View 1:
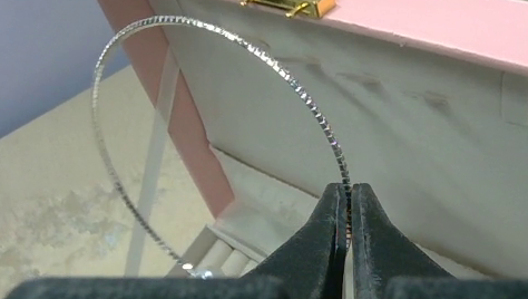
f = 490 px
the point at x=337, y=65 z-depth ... 16.5 cm
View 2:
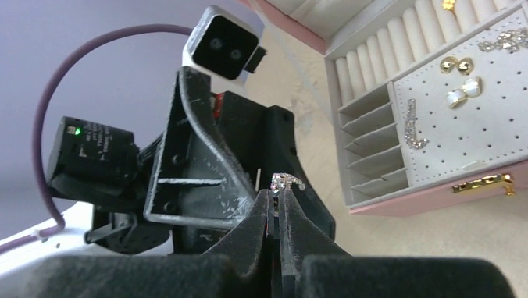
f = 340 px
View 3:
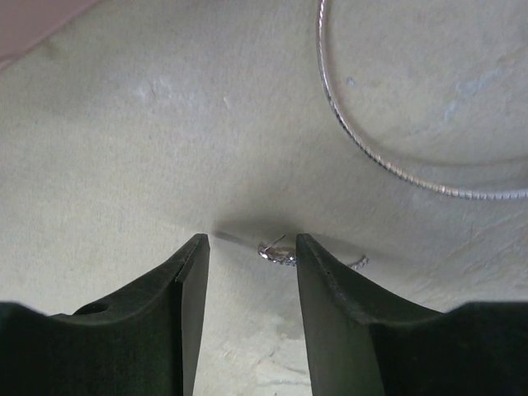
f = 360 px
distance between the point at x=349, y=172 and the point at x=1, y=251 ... 18.6 cm
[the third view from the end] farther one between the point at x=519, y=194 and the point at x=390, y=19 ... the point at x=519, y=194
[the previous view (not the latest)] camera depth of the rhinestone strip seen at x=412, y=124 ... 26.3 cm
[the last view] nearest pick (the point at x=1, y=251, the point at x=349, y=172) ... the point at x=349, y=172
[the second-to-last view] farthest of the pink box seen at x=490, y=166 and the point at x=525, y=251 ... the point at x=525, y=251
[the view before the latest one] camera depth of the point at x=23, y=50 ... 53.7 cm
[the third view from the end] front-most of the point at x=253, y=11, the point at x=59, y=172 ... the point at x=253, y=11
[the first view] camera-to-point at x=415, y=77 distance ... 14.2 cm
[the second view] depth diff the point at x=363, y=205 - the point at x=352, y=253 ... -10.4 cm
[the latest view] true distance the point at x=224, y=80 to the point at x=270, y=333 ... 12.7 cm
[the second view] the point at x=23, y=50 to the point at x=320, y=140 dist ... 47.2 cm
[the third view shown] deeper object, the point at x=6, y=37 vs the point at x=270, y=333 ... the point at x=270, y=333
